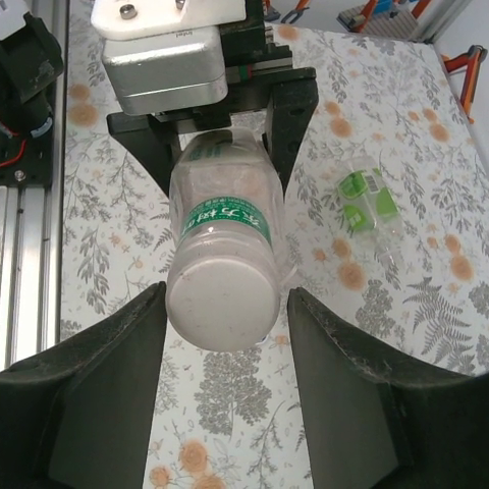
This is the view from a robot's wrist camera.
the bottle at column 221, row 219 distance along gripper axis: 3 centimeters
